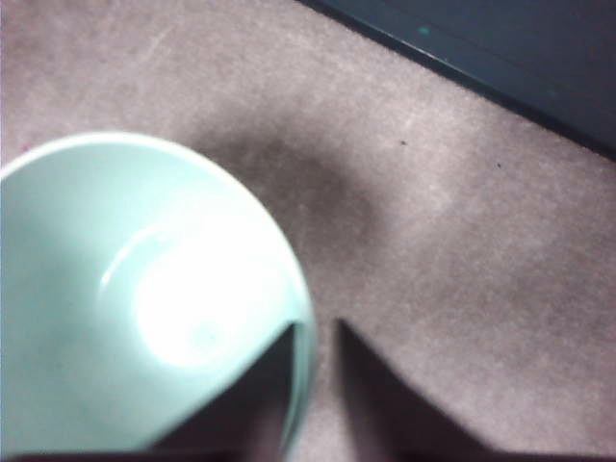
which is nearer, pixel <218, 86> or pixel <125, 143> pixel <125, 143>
At what distance from the camera does pixel <410, 294> appear in centimeters? Just the number. 15.8
Check which of pixel <543, 170> and pixel <301, 288> is farther from the camera. pixel <543, 170>
distance from pixel <374, 281> to pixel <218, 86> in centimeters? Just the number. 9.9
